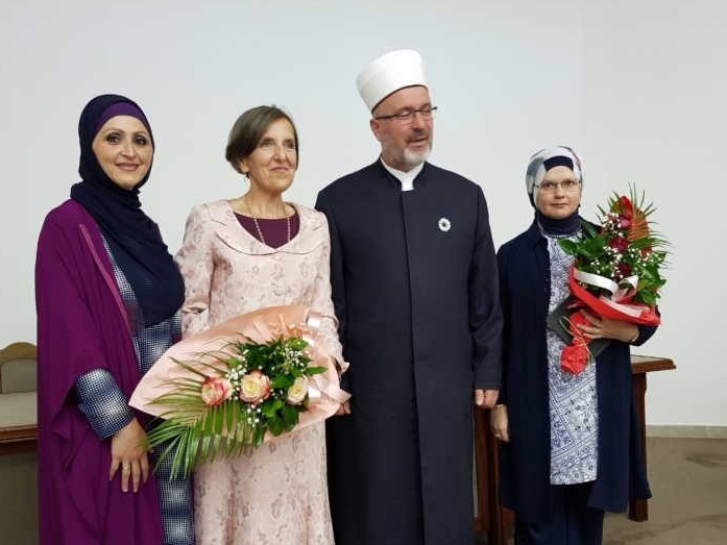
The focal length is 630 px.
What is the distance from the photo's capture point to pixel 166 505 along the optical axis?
1.59 metres

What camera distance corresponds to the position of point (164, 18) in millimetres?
3808

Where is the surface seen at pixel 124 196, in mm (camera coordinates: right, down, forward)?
(-625, -199, 1641)

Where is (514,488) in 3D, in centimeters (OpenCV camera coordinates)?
(53, 75, 218)

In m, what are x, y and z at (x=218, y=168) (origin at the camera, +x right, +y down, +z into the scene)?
(-0.92, -0.66, 3.99)

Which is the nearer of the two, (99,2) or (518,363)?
(518,363)

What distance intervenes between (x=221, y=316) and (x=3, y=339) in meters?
2.48

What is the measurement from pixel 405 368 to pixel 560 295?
62 cm

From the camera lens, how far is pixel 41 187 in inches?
140

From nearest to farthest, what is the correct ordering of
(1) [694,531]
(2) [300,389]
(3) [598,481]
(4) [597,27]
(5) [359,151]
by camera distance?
(2) [300,389]
(3) [598,481]
(1) [694,531]
(5) [359,151]
(4) [597,27]

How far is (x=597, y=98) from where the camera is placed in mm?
5311

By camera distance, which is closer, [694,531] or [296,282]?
[296,282]

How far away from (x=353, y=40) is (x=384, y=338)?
9.97 feet

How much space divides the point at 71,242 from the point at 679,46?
204 inches

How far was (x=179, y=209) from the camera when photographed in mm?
3925

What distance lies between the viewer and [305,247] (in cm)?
182

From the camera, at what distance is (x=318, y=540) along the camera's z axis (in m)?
1.78

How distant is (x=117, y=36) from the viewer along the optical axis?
369cm

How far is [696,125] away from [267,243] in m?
4.57

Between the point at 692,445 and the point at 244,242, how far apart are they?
174 inches

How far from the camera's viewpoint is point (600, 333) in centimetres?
206

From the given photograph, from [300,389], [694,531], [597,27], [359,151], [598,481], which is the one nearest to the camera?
[300,389]

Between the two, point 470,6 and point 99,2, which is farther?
point 470,6
